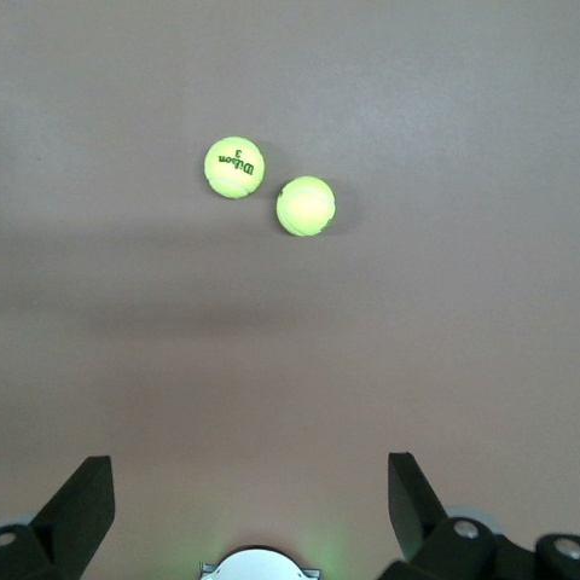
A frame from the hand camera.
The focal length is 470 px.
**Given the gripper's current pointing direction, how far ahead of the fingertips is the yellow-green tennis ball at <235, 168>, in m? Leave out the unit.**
0.368

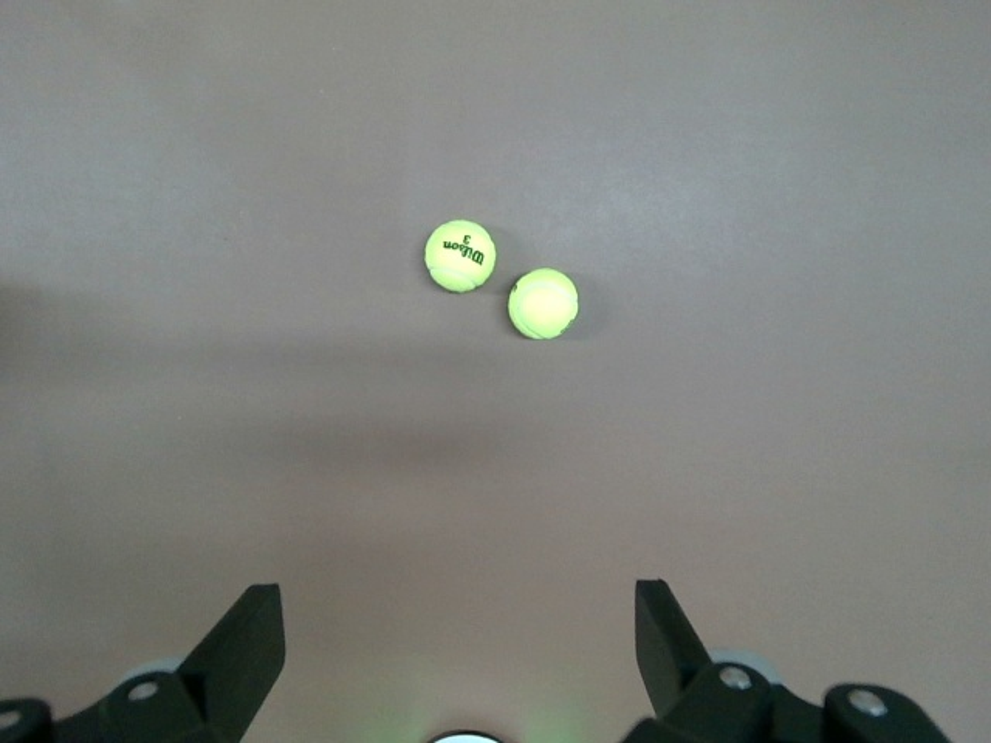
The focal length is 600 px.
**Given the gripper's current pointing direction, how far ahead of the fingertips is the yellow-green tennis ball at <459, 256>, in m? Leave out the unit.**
0.410

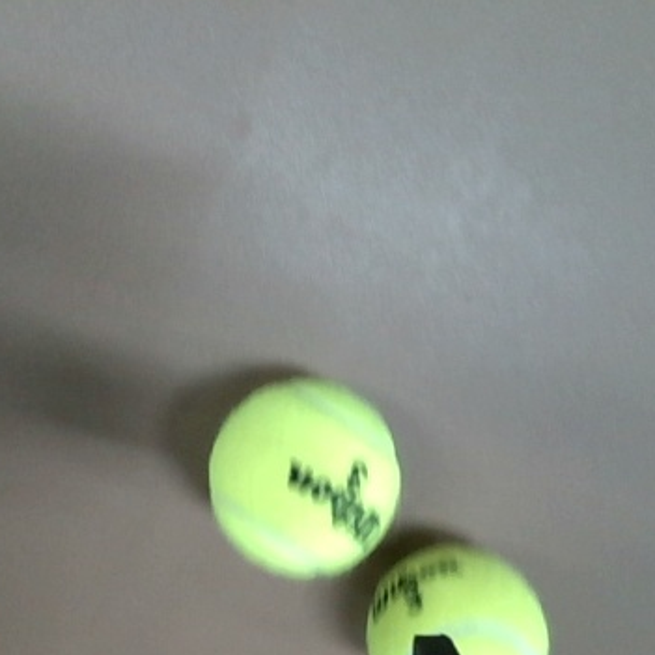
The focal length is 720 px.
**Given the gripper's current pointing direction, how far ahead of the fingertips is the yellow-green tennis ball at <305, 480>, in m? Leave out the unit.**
0.066

